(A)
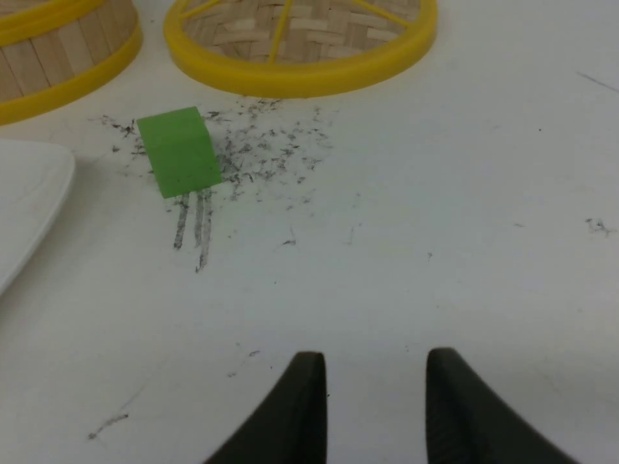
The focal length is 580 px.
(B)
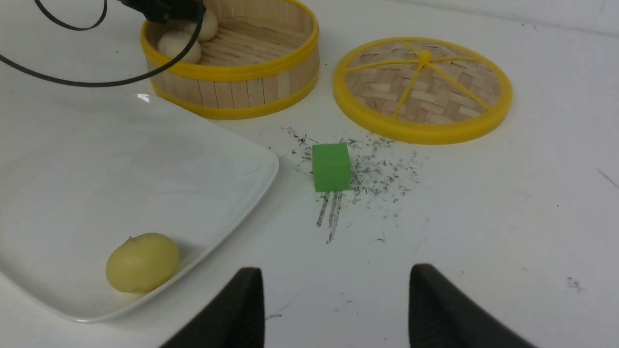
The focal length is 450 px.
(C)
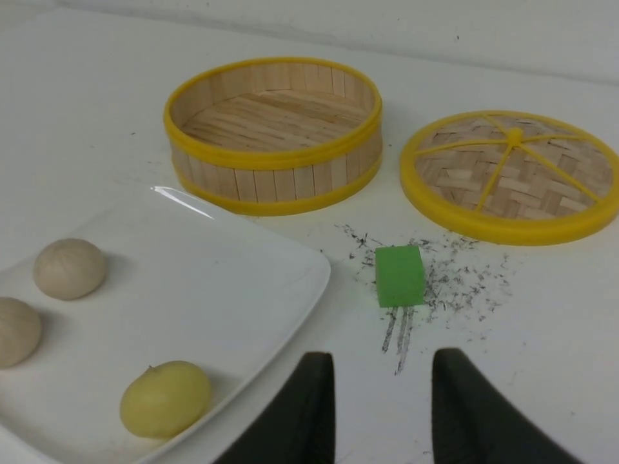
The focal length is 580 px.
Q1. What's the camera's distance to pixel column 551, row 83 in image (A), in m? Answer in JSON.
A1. {"estimate_m": 0.406}

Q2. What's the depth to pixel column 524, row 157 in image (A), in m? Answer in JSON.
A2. {"estimate_m": 0.347}

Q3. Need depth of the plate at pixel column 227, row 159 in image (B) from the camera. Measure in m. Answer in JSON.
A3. {"estimate_m": 0.480}

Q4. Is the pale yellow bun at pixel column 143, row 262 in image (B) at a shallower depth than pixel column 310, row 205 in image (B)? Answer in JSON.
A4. {"estimate": true}

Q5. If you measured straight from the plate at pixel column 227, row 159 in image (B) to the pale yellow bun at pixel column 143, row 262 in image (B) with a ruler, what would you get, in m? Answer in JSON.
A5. {"estimate_m": 0.167}

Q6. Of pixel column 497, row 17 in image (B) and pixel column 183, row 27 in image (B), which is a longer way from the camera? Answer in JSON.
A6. {"estimate": "pixel column 497, row 17 in image (B)"}

